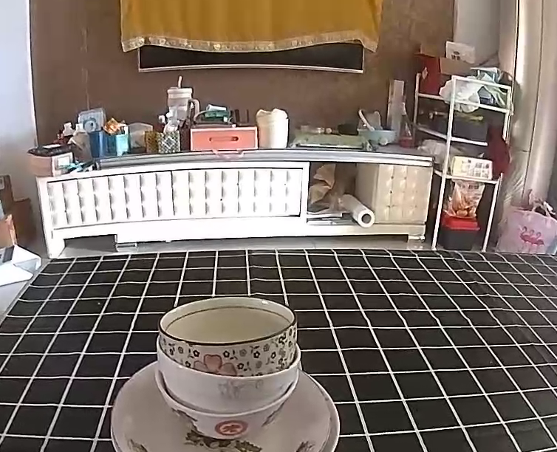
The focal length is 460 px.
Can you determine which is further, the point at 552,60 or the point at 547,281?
the point at 552,60

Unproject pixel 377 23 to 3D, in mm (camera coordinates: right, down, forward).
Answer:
(482, -1019, 2039)

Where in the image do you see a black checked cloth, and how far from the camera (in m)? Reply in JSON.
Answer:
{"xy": [470, 362], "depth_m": 0.498}

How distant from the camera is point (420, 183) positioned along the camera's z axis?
6.742ft

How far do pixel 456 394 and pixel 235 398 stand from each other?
0.906 feet

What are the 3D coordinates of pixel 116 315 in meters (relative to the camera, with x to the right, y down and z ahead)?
(-0.218, 0.114, 0.572)

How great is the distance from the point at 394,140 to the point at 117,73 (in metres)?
1.364

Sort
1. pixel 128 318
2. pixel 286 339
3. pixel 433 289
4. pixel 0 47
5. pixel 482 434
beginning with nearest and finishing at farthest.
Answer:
1. pixel 286 339
2. pixel 482 434
3. pixel 128 318
4. pixel 433 289
5. pixel 0 47

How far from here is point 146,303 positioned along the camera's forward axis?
1.984 feet

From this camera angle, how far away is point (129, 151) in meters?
1.847

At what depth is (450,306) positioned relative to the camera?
25.04 inches

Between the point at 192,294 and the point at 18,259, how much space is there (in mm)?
1433

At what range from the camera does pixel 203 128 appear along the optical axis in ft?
5.954

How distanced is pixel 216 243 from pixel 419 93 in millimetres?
1260

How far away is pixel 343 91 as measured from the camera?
7.191 ft

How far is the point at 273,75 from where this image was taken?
2119 millimetres

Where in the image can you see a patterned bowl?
(228, 338)

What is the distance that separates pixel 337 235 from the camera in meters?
2.103

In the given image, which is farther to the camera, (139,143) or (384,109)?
(384,109)
